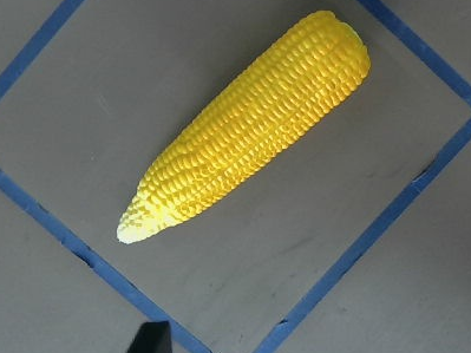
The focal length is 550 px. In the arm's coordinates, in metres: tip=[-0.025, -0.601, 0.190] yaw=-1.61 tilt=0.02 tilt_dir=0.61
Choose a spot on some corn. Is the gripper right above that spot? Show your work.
Corn: pixel (315, 65)
Spot straight below the gripper: (315, 198)
Gap right in the image ≈ 0.000 m
Gap up in the image ≈ 0.084 m
Image right, in the arm's axes = (cos(yaw), sin(yaw)) = (cos(-1.61), sin(-1.61)) = (-0.039, -0.999)
Image up, in the arm's axes = (-sin(yaw), cos(yaw)) = (0.999, -0.039)
Move = gap right * image right + gap up * image up = 0.000 * (-0.039, -0.999) + 0.084 * (0.999, -0.039) = (0.084, -0.003) m
Target = tip + move = (-0.025, -0.601) + (0.084, -0.003) = (0.059, -0.604) m
Distance to move = sqrt(0.084^2 + (-0.003)^2) = 0.084 m
Lined up (within 0.02 m)? 0.084 >= 0.02, so no
